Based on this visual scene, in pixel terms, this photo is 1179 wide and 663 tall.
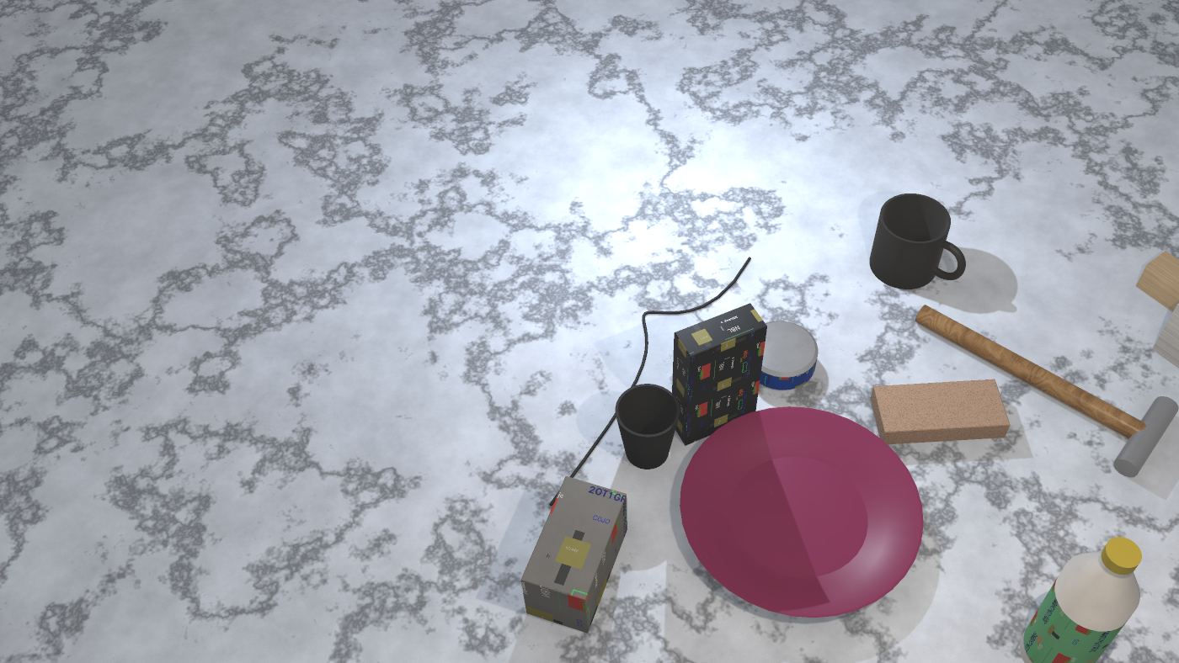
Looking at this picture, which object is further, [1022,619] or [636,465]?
[636,465]

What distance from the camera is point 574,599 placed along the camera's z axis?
3.775 feet

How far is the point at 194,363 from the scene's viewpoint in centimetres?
144.5

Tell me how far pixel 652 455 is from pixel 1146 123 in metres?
0.923

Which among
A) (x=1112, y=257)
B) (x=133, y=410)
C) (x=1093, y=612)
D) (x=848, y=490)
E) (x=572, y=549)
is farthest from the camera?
(x=1112, y=257)

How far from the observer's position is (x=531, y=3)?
6.190 ft

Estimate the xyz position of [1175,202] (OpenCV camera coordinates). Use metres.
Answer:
(0.788, -0.174, 1.560)

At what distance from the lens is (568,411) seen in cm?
138.0

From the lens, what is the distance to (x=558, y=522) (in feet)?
3.931

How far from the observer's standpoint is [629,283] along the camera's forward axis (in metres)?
1.503

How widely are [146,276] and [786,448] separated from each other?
865 mm

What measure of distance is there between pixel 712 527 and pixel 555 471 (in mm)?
193

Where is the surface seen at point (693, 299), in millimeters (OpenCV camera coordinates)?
(133, -41, 1483)

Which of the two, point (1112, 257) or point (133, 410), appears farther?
point (1112, 257)

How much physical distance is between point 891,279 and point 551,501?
529 millimetres

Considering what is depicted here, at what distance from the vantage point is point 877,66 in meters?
1.759

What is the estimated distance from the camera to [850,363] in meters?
1.410
